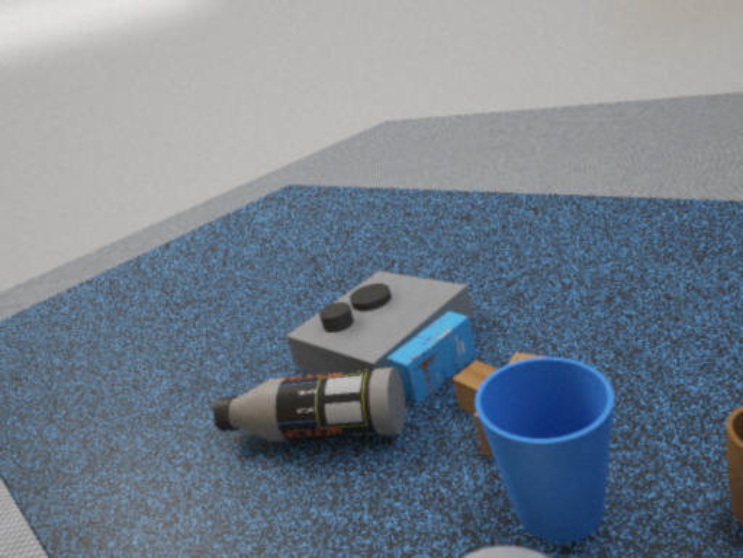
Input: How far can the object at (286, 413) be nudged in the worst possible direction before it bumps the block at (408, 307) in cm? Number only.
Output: 1
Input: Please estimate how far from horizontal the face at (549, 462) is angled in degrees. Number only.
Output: 83
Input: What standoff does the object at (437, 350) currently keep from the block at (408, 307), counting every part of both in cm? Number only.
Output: 1
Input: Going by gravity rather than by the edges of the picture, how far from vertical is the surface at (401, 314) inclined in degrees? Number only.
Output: 90
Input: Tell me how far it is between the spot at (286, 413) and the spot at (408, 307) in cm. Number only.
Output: 17
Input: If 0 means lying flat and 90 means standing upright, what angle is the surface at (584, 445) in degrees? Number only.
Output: 83
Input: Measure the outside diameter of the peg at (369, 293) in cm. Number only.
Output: 4
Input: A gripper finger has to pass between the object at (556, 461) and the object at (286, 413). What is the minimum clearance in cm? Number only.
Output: 10
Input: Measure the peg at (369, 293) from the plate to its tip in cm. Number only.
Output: 1
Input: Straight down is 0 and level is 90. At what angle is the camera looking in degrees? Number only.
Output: 66
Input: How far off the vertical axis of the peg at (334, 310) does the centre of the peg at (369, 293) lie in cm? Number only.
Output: 5
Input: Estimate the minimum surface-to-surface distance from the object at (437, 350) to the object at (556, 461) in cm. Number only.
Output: 12
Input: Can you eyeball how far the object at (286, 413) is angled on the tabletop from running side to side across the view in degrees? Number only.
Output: 11
